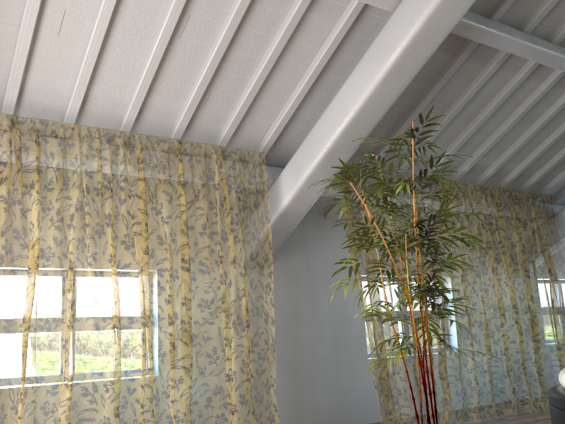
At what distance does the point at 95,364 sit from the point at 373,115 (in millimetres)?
7944

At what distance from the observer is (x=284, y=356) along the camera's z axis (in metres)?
6.03

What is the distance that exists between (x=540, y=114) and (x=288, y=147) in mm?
2843

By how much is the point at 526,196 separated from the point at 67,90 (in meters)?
8.84

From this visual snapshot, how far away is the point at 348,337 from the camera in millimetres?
6518

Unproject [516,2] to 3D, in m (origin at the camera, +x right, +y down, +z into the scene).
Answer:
(1.93, -1.73, 4.96)

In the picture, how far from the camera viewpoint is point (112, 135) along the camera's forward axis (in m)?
11.4

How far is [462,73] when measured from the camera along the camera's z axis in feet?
18.0

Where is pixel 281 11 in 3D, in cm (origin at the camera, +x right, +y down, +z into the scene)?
(-1, -145, 435)

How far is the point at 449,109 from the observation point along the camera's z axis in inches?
229

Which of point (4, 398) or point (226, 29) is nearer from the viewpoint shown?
point (226, 29)

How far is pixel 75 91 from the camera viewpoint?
14.1 ft

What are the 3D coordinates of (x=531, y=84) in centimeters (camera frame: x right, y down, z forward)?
(246, -126, 591)

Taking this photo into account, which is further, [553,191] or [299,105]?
[553,191]

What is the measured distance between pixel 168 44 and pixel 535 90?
3767mm

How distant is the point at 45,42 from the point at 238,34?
1329 mm

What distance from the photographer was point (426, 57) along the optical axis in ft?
14.2

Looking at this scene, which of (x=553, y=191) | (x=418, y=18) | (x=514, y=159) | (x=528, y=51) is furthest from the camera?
(x=553, y=191)

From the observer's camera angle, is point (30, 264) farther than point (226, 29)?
Yes

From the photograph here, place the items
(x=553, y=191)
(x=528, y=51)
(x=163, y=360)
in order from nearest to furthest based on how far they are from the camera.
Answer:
(x=528, y=51)
(x=553, y=191)
(x=163, y=360)

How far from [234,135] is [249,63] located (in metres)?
0.79

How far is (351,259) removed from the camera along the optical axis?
4.72 meters

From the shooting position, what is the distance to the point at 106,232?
11.3m
